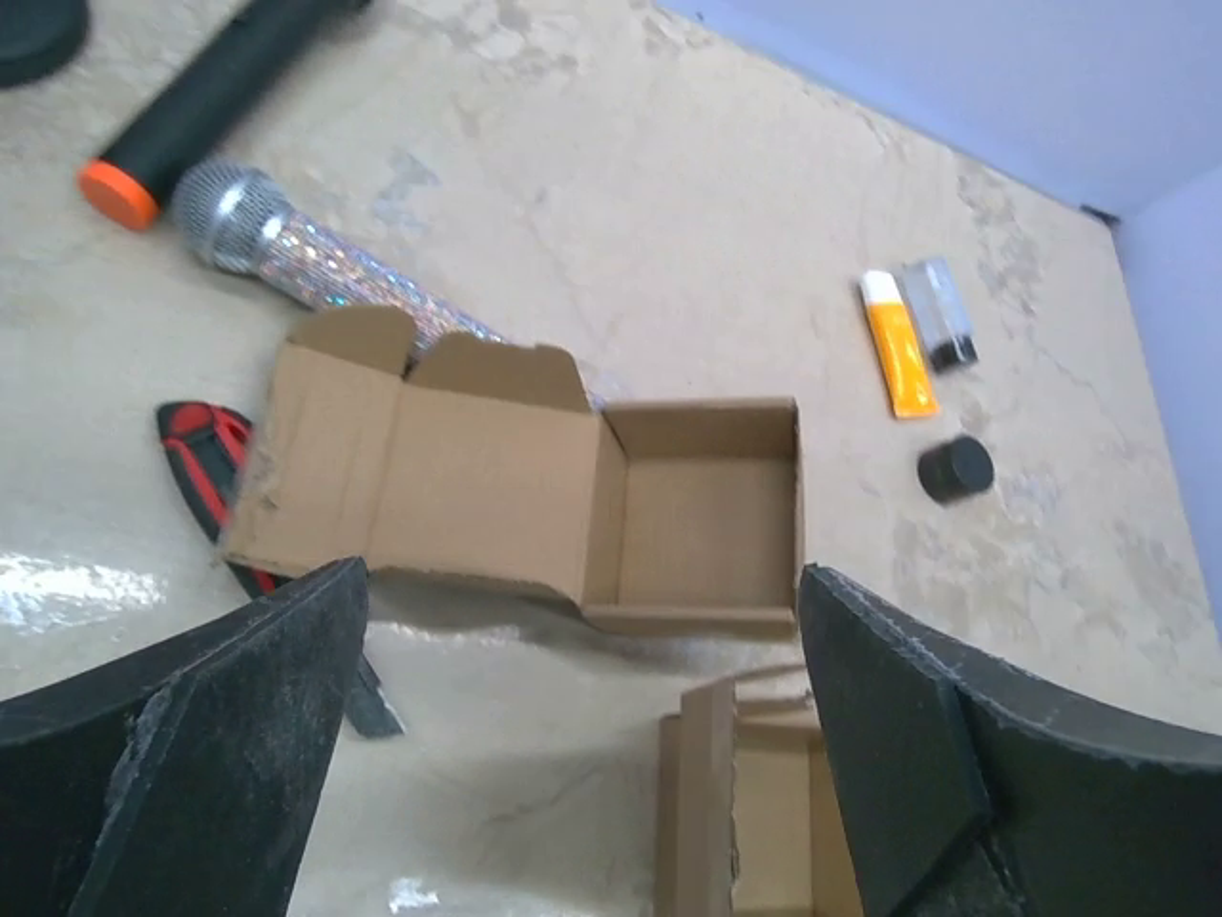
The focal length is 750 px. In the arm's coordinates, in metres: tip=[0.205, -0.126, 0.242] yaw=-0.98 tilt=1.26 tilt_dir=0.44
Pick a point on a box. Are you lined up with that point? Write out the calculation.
Box: pixel (472, 467)
Going straight down, the gripper lands at: (387, 690)
Offset right in the picture ≈ 0.024 m
Offset up in the picture ≈ 0.104 m
Picture right, in the arm's axes = (cos(yaw), sin(yaw)) = (cos(-0.98), sin(-0.98)) = (0.557, -0.830)
Picture up, in the arm's axes = (-sin(yaw), cos(yaw)) = (0.830, 0.557)
Move = offset right · picture right + offset up · picture up = 0.024 · (0.557, -0.830) + 0.104 · (0.830, 0.557) = (0.100, 0.038) m
New position = tip + move = (0.205, -0.126) + (0.100, 0.038) = (0.305, -0.088) m
Length of the move = √(0.100² + 0.038²) = 0.107 m
Lined up (within 0.02 m)? 0.107 ≥ 0.02, so no
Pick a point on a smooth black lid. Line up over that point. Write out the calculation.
Smooth black lid: pixel (41, 48)
Going straight down, the gripper lands at: (387, 690)
Offset right in the picture ≈ -0.199 m
Offset up in the picture ≈ 0.290 m
Picture right, in the arm's axes = (cos(yaw), sin(yaw)) = (cos(-0.98), sin(-0.98)) = (0.557, -0.830)
Picture up, in the arm's axes = (-sin(yaw), cos(yaw)) = (0.830, 0.557)
Move = offset right · picture right + offset up · picture up = -0.199 · (0.557, -0.830) + 0.290 · (0.830, 0.557) = (0.130, 0.327) m
New position = tip + move = (0.205, -0.126) + (0.130, 0.327) = (0.335, 0.201) m
Length of the move = √(0.130² + 0.327²) = 0.352 m
Lined up already (within 0.02 m)? 0.352 ≥ 0.02, so no
